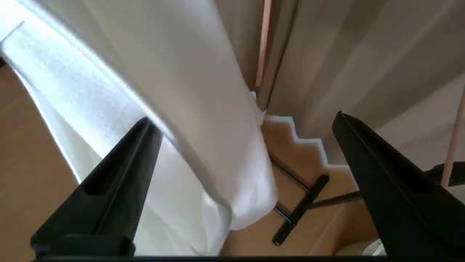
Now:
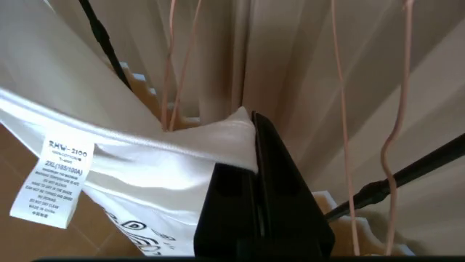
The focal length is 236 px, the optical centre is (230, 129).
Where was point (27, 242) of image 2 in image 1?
[55, 177]
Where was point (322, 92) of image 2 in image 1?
[383, 52]
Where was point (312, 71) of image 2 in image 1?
[378, 24]
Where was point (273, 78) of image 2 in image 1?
[325, 30]
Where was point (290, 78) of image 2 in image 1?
[346, 31]
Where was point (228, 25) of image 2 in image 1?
out of view
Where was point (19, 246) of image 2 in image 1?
[48, 179]
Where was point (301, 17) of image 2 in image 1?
out of view
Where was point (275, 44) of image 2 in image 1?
out of view
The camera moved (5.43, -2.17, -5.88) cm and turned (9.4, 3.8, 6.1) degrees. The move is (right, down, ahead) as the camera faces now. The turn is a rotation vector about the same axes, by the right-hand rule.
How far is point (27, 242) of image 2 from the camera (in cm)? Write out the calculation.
Same point in image 1: (55, 177)
Lens distortion: small
With the camera's turn undone = (55, 177) rotated by (-9.4, -3.8, -6.1) degrees = (27, 245)
Parallax in y = 245 - 242 = 3 px, too small to triangulate
Depth ~ 100.7 cm
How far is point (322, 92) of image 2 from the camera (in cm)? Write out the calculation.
Same point in image 1: (383, 52)
Lens distortion: small
With the camera's turn undone = (383, 52) rotated by (-9.4, -3.8, -6.1) degrees = (350, 81)
Parallax in x = 350 - 322 = 28 px
Pixels from centre = 350 - 230 = 120 px
Depth = (focal length * move right - pixels from centre * move ahead) / parallax = (236 * 5.43 - 120 * (-5.88)) / 28 = (1281.48 - (-705.6)) / 28 = 1987.08 / 28 = 71.0 cm
